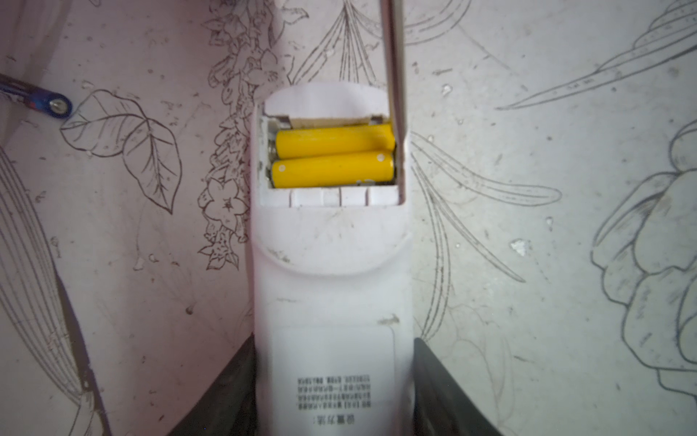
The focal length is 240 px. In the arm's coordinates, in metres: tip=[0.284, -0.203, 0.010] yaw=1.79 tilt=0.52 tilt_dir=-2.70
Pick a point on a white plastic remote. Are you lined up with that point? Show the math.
White plastic remote: pixel (327, 302)
Where the gripper would land: (332, 354)
Offset right in the image ≈ 0.000 m
Offset up in the image ≈ 0.023 m
Image right, in the arm's axes = (cos(yaw), sin(yaw)) = (cos(1.79), sin(1.79)) = (-0.217, 0.976)
Image up, in the arm's axes = (-sin(yaw), cos(yaw)) = (-0.976, -0.217)
Move = offset right × image right + offset up × image up = 0.000 × (-0.217, 0.976) + 0.023 × (-0.976, -0.217) = (-0.022, -0.005) m
Target = tip + move = (0.284, -0.203) + (-0.022, -0.005) = (0.262, -0.208) m
Length of the move = √((-0.022)² + (-0.005)²) = 0.023 m
Lined up (within 0.02 m)? 0.023 ≥ 0.02, so no
